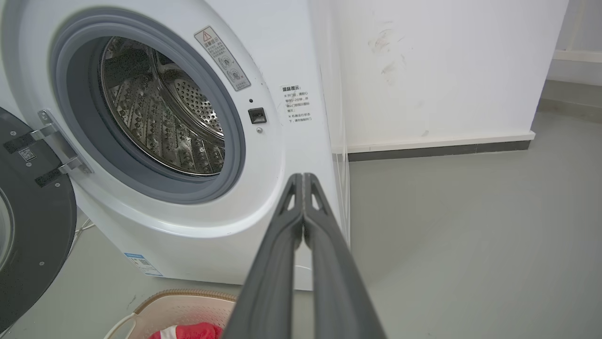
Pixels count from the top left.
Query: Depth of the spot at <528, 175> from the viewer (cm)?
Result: Around 73.3 cm.
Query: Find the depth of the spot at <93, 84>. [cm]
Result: 42.4 cm.
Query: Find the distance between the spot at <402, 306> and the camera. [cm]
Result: Depth: 51.5 cm.
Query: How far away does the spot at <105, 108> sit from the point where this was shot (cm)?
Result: Roughly 46.4 cm.
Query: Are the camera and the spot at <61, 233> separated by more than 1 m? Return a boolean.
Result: False
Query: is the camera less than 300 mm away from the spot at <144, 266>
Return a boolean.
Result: False
